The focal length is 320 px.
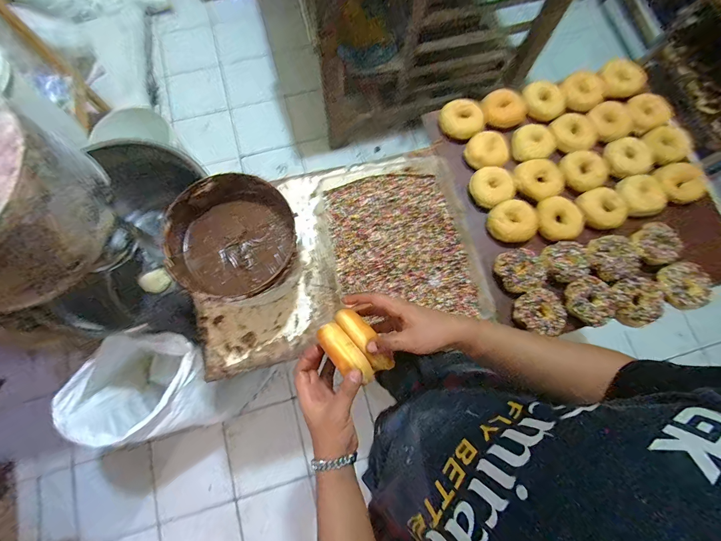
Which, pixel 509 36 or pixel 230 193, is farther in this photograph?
pixel 509 36

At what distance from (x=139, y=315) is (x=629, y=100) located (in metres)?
1.52

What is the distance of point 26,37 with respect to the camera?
123.1 cm

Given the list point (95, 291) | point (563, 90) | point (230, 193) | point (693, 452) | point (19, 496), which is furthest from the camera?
point (19, 496)

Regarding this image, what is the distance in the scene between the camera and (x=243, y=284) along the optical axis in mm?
550

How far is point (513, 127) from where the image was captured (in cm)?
80.5

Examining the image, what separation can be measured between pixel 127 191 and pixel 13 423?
1273 millimetres

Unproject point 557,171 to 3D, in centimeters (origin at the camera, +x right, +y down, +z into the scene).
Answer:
(45.1, -22.8, 73.0)

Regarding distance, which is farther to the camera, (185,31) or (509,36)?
(185,31)

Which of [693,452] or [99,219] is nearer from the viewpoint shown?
[693,452]

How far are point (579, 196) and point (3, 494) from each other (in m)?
2.27

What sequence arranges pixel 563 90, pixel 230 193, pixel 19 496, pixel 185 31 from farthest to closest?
pixel 185 31, pixel 19 496, pixel 563 90, pixel 230 193

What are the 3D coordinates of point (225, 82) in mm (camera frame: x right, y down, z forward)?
(-805, -1125, 1904)

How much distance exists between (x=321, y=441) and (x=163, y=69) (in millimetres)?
2334

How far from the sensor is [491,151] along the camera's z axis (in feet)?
2.42

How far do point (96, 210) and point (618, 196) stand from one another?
1.16 meters

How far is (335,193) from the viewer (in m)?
0.70

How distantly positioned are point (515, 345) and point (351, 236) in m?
0.38

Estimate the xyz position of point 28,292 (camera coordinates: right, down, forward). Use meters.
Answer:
(-0.681, 0.046, 0.654)

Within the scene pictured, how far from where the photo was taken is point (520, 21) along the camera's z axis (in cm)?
140.9

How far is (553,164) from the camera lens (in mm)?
725

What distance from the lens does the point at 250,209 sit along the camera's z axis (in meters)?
0.58

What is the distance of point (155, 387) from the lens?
1055mm
